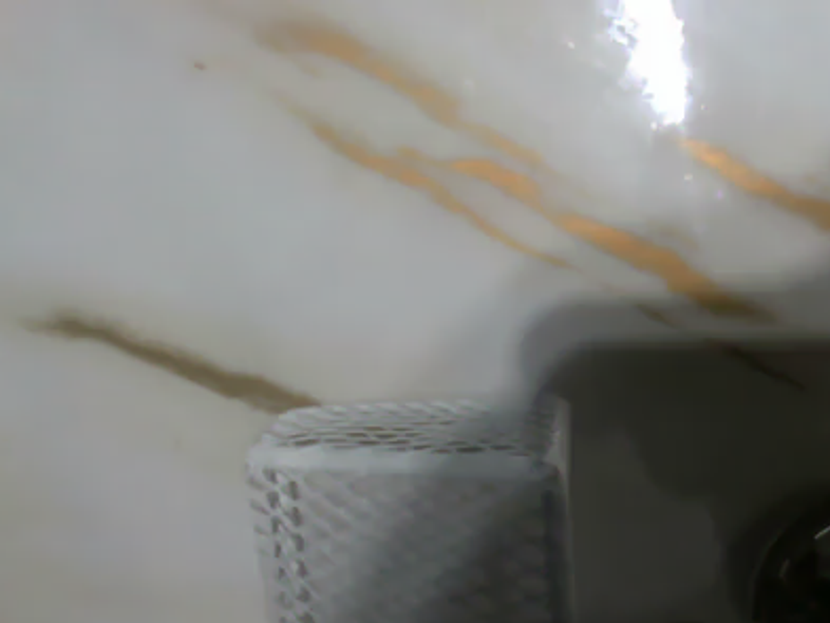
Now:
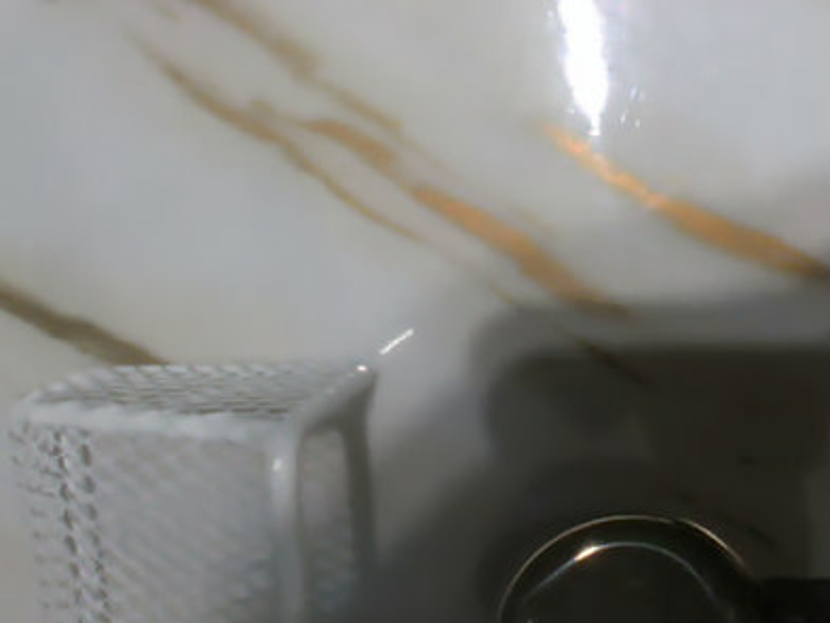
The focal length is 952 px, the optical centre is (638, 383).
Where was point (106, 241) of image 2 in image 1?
[280, 295]
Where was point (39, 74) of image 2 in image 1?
[201, 147]
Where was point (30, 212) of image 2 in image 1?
[208, 276]
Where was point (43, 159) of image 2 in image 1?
[214, 226]
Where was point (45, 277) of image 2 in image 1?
[228, 336]
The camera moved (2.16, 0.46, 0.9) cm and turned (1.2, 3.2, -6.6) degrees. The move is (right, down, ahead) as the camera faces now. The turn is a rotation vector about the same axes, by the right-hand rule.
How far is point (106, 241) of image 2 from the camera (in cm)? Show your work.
In image 1: (280, 295)
Lens distortion: small
Corrected for the turn = (280, 295) rotated by (-1.2, -3.2, 6.6) degrees = (231, 269)
Disparity in x = 231 − 106 = 125 px
Pixels from centre = 231 − 638 = -407 px
Depth = (focal length × move right − pixels from centre × move ahead) / disparity = (952 × 2.16 − (-407) × 0.9) / 125 = (2056.32 − (-366.3)) / 125 = 2422.62 / 125 = 19.4 cm
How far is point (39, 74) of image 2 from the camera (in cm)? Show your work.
In image 1: (201, 147)
Lens distortion: small
Corrected for the turn = (201, 147) rotated by (-1.2, -3.2, 6.6) degrees = (168, 109)
Disparity in x = 168 − 39 = 129 px
Pixels from centre = 168 − 638 = -470 px
Depth = (focal length × move right − pixels from centre × move ahead) / disparity = (952 × 2.16 − (-470) × 0.9) / 129 = (2056.32 − (-423)) / 129 = 2479.32 / 129 = 19.2 cm
